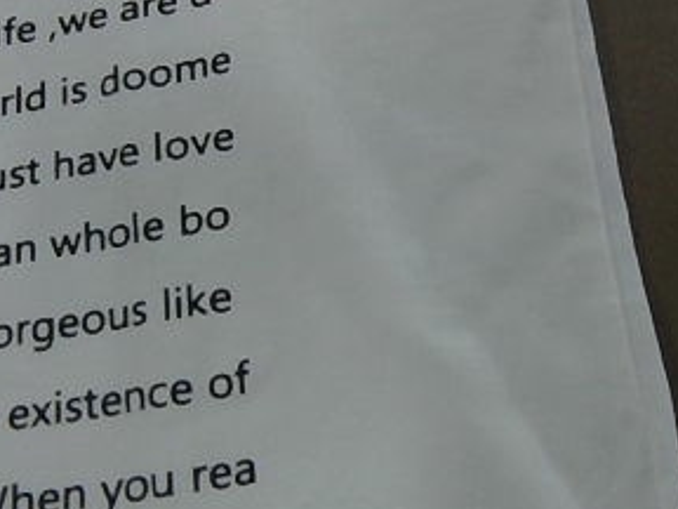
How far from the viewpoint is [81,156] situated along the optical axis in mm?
313

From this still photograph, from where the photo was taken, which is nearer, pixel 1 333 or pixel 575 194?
pixel 575 194

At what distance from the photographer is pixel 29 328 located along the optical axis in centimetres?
30.5

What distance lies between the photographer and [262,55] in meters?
0.307

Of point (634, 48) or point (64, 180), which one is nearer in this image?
point (634, 48)

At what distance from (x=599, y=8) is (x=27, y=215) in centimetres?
16.9

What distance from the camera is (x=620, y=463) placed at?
0.260m

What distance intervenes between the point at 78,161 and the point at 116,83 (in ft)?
0.081

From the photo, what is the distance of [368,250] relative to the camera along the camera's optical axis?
287mm

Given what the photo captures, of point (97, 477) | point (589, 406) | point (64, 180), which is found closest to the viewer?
point (589, 406)

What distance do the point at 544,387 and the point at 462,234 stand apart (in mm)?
45

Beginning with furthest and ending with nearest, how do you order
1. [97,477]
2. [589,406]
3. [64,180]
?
1. [64,180]
2. [97,477]
3. [589,406]

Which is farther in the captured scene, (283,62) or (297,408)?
(283,62)

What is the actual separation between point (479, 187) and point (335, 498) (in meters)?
0.087

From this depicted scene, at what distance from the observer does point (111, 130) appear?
12.29 inches

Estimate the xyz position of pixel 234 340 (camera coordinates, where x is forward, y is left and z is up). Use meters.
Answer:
(0.290, 0.027, -0.022)

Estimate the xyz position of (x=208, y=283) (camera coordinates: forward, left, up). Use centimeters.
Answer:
(29.5, 3.4, -0.8)

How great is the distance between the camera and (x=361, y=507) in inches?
10.70

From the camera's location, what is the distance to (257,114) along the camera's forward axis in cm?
30.3

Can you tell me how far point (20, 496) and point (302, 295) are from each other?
3.50 inches

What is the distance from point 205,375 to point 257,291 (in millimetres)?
25

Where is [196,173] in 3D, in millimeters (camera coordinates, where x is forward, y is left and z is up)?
(303, 39, 23)

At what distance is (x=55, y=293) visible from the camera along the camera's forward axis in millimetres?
305
